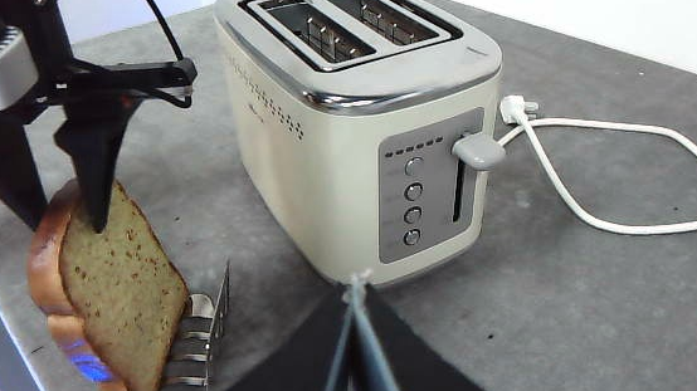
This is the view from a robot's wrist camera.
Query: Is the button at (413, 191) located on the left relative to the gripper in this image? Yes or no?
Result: no
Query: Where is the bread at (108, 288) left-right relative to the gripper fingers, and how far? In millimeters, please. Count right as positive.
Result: -145
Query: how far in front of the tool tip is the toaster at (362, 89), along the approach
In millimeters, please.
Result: 222
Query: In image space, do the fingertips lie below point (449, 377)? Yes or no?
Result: no
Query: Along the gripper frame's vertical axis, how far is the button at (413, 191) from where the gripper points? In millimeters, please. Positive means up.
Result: -72
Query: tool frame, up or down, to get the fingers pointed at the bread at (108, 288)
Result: down
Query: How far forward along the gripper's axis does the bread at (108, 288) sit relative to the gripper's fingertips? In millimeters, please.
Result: 166
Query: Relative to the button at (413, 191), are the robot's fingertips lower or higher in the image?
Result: lower
